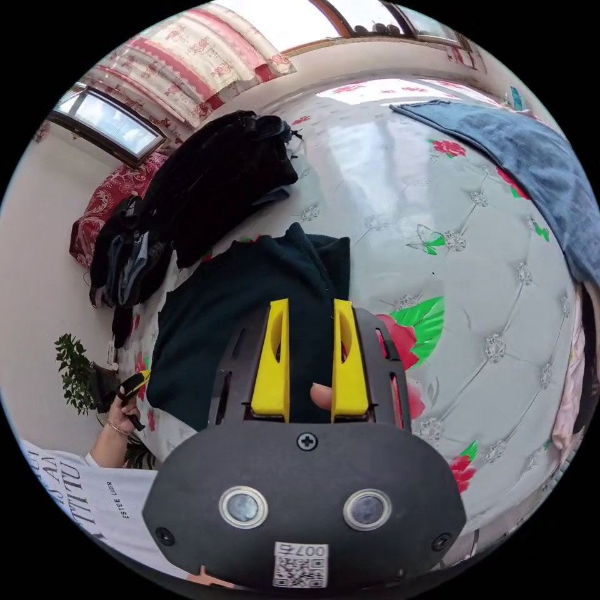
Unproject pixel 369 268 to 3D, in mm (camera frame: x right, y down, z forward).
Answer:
(103, -56, 250)

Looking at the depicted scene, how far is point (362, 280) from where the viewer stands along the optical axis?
250 millimetres

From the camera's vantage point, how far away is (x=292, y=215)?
358mm

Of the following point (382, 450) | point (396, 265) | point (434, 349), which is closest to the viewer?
point (382, 450)

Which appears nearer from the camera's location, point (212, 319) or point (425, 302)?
point (425, 302)

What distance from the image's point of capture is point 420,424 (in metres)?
0.160

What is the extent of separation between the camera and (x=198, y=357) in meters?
0.357

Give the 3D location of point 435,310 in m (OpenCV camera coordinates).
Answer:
(0.178, 0.006, 0.191)

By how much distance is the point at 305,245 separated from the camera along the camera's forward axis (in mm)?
281

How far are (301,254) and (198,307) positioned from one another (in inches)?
11.99

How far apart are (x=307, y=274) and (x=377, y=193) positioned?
8.56 inches

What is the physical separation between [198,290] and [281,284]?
11.10 inches

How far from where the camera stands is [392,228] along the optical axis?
248mm

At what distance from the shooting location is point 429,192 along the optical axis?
0.230 meters

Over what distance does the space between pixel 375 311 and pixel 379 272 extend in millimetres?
60

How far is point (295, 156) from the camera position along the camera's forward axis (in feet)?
1.458

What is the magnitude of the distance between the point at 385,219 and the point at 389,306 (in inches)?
6.04

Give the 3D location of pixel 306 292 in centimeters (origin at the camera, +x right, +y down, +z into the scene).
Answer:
(0.9, -2.0, 26.5)

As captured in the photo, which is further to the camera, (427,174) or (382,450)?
(427,174)

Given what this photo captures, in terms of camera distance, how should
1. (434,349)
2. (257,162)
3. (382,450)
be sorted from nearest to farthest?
(382,450)
(434,349)
(257,162)

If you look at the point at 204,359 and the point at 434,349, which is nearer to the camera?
the point at 434,349

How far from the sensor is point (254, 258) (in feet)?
1.146
